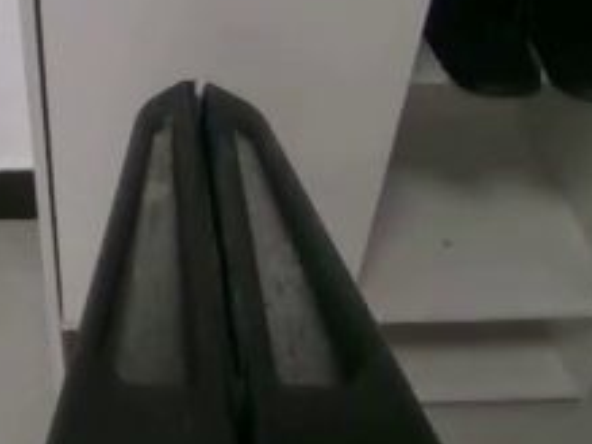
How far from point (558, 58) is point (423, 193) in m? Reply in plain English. Straight line: 0.259 m.
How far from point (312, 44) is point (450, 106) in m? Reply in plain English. Straight line: 0.500 m.
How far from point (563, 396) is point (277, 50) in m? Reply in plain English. Straight line: 0.619 m.
